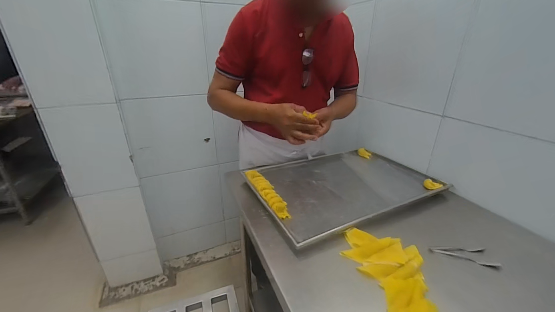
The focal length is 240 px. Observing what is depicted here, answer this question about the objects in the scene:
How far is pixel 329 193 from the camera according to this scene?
823 mm

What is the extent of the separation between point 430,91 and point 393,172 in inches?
12.81

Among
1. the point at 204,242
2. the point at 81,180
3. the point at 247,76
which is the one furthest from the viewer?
the point at 204,242

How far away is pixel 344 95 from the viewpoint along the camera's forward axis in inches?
40.28

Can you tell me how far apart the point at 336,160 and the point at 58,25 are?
1.247 meters

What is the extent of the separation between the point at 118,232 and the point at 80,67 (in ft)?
2.599

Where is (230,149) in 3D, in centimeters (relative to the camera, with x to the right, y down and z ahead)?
(-26.8, -4.0, 137.8)

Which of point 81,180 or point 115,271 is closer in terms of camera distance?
point 81,180

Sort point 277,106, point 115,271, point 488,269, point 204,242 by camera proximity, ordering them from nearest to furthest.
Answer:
point 488,269
point 277,106
point 115,271
point 204,242

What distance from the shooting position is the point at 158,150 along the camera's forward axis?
1260 mm

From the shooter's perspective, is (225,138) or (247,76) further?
(225,138)

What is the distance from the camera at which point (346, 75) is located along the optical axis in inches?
39.64

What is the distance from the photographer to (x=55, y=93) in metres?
0.981

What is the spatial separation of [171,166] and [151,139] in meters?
0.188

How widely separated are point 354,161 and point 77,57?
1267mm

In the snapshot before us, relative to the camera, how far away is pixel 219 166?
55.17 inches

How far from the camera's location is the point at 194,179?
4.644 feet

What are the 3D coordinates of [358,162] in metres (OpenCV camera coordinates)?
(0.338, 0.028, 1.015)

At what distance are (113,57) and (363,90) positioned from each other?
3.590ft

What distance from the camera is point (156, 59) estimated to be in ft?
3.593

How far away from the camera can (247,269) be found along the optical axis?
109.9cm

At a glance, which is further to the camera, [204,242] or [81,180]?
[204,242]

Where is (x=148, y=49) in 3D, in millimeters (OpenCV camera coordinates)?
(-563, -465, 1066)
